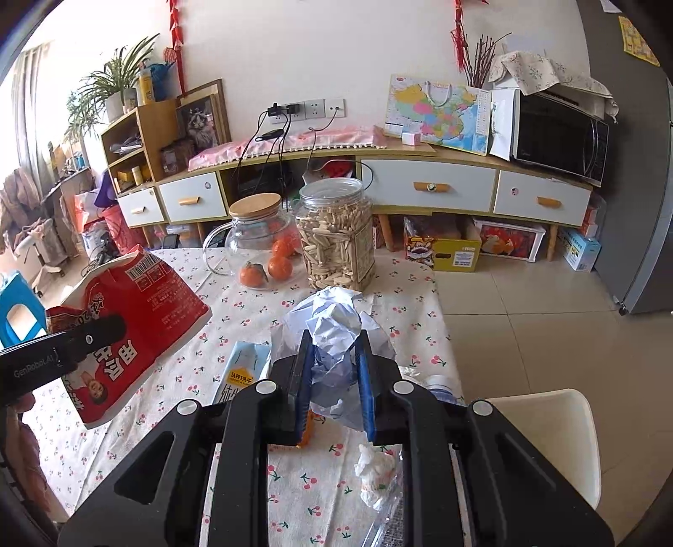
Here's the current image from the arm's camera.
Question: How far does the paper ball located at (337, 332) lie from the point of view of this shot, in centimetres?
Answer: 11

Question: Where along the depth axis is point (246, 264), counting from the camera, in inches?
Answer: 15

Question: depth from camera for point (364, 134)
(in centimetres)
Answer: 80

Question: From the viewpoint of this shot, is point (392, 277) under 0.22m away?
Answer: No.

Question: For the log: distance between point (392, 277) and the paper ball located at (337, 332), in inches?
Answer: 12

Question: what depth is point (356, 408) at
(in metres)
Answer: 0.11

